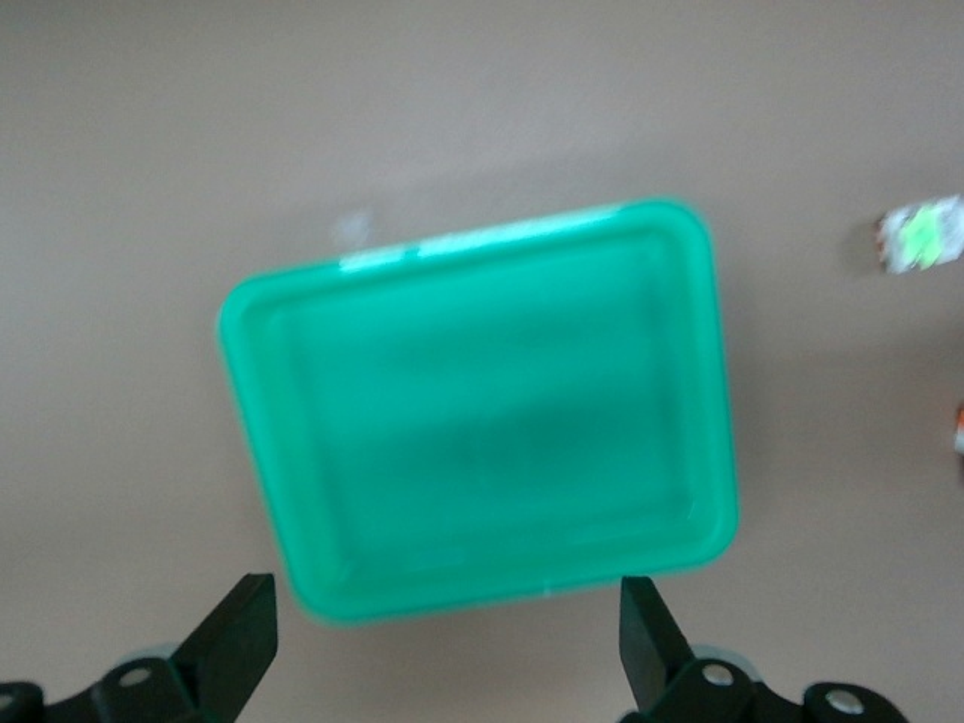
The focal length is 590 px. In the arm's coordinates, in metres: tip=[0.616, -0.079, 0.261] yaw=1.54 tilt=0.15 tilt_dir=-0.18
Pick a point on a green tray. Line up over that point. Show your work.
Green tray: at (258, 454)
Where the gripper would land: (480, 365)
Gap right in the image ≈ -0.152 m
Gap up in the image ≈ -0.050 m
Image right, in the arm's axes = (cos(yaw), sin(yaw)) = (cos(1.54), sin(1.54)) = (0.031, 1.000)
Image up, in the arm's axes = (-sin(yaw), cos(yaw)) = (-1.000, 0.031)
Move = gap right · image right + gap up · image up = -0.152 · (0.031, 1.000) + (-0.050) · (-1.000, 0.031) = (0.045, -0.154) m
Target = tip + move = (0.616, -0.079) + (0.045, -0.154) = (0.661, -0.233) m
Distance to move = √(0.045² + (-0.154)²) = 0.160 m
Already lined up (within 0.02 m)? 0.160 ≥ 0.02, so no
